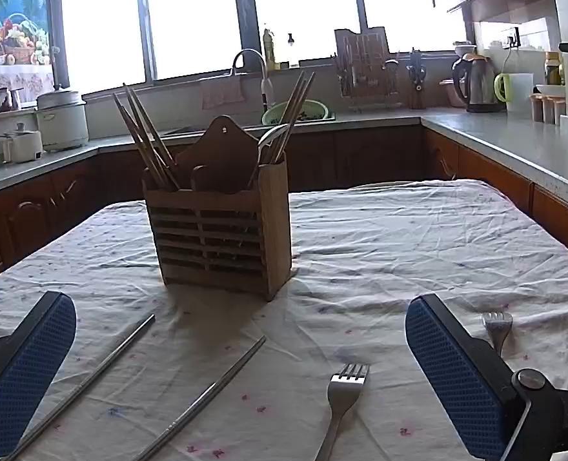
Tell me if the steel fork seen at (324, 452) is farther away than the point at (492, 315). Write 1 for yes and 0 for no.
0
Which object has the greater depth, the point at (397, 338) or the point at (485, 38)?
point at (485, 38)
Is the point at (103, 122) nearer the camera than the point at (5, 187), or is it the reverse?
point at (5, 187)
Tell me the distance between the camera and the point at (346, 137). I need it in centimetres. A rough figure will do. Digits only.
152
What's the z-distance of the point at (284, 279) from the camera? I need it in centimetres. A rough figure will do. Digits only.
43
